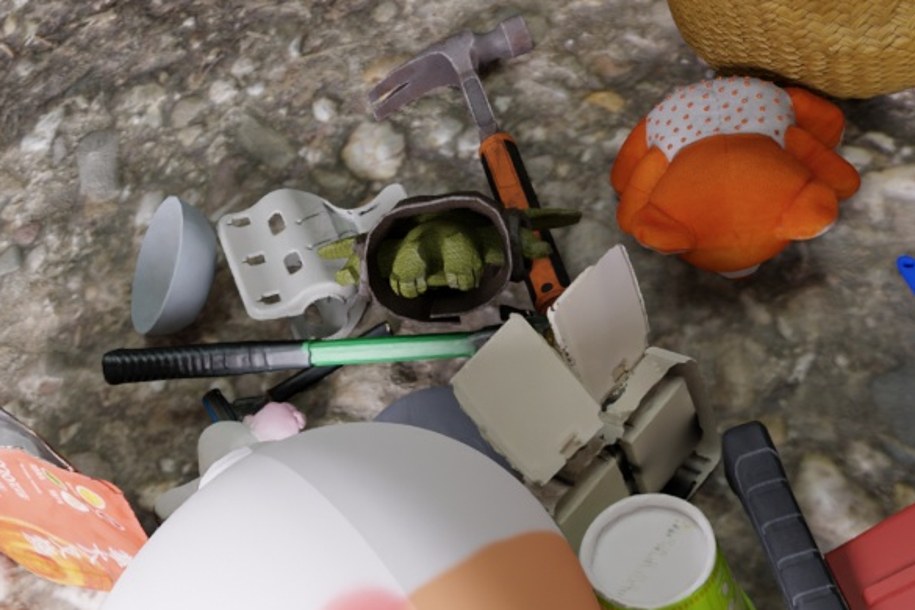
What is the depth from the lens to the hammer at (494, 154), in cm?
107.0
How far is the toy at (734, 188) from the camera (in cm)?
95.4
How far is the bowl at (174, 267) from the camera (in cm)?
108.8
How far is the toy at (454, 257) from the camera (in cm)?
93.7
